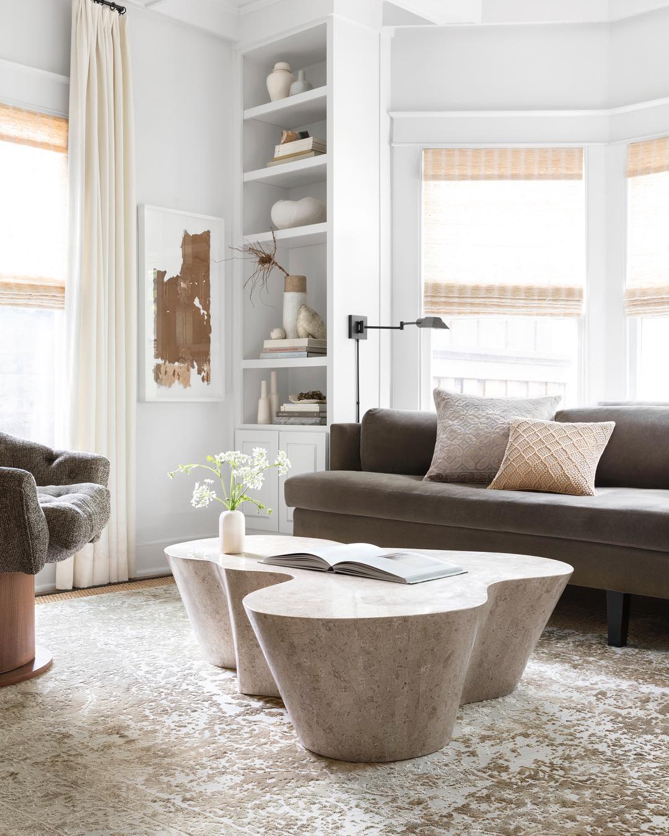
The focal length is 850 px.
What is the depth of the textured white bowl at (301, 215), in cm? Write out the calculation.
Edge pixels: (270, 217), (325, 209)
Real size ≈ 31.0 cm
Size in pixels = √((325 − 270)² + (217 − 209)²) = 56 px
Distance = focal length × real size / size in pixels = 850 × 31.0 / 56 = 470.5 cm
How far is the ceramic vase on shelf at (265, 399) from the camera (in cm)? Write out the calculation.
Edge pixels: (264, 380), (264, 424)
Real size ≈ 25.5 cm
Size in pixels = 424 − 380 = 44 px
Distance = focal length × real size / size in pixels = 850 × 25.5 / 44 = 492.6 cm
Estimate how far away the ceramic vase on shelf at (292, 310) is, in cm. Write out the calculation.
Edge pixels: (295, 274), (293, 338)
Real size ≈ 36.1 cm
Size in pixels = √((295 − 293)² + (338 − 274)²) = 64 px
Distance = focal length × real size / size in pixels = 850 × 36.1 / 64 = 479.5 cm
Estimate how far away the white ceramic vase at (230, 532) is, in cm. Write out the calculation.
Edge pixels: (232, 510), (232, 554)
Real size ≈ 14.3 cm
Size in pixels = 554 − 510 = 44 px
Distance = focal length × real size / size in pixels = 850 × 14.3 / 44 = 276.2 cm
